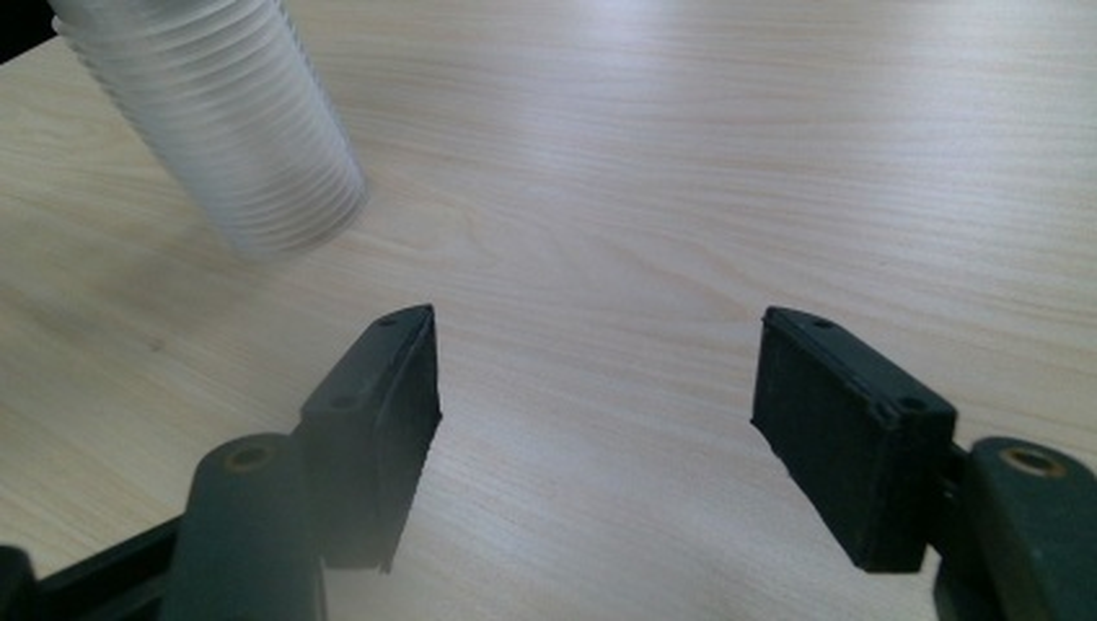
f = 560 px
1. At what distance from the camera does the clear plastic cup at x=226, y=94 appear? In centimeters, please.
Roughly 20 cm.
